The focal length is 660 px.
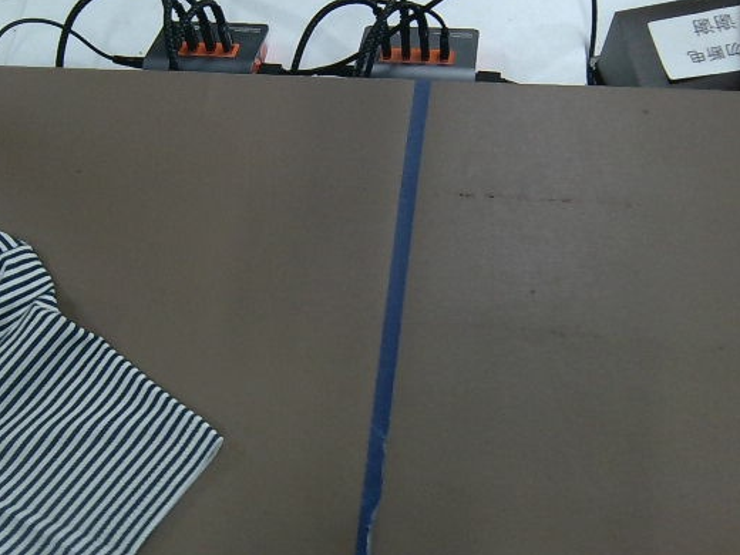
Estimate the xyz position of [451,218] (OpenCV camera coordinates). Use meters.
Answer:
(0.048, -0.035, 0.388)

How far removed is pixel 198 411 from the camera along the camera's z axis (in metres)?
0.365

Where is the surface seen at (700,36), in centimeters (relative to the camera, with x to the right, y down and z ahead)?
(22.2, -16.2, 45.1)

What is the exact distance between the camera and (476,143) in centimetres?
40.3

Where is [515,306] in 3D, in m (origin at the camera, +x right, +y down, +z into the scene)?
(0.081, 0.016, 0.366)

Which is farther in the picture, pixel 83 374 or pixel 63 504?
pixel 83 374

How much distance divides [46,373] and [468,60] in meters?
0.367

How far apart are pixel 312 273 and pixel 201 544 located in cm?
15.9

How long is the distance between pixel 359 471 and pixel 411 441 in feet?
0.105

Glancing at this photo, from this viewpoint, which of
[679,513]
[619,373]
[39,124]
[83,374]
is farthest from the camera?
[39,124]

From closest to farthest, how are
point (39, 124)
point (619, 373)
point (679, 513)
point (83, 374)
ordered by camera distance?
point (679, 513), point (619, 373), point (83, 374), point (39, 124)

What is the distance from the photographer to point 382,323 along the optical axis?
370 mm

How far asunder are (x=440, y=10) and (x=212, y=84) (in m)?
0.227

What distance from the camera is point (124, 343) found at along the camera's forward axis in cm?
38.4

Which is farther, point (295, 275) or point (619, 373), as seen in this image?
point (295, 275)

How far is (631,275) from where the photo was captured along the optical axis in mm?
366

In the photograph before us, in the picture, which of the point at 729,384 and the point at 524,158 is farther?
the point at 524,158

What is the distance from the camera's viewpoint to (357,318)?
1.223 ft

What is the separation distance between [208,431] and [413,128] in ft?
0.713

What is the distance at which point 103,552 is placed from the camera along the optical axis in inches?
13.49

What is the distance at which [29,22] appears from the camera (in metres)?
0.611

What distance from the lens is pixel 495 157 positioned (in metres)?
0.398

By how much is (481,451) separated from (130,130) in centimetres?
29.9
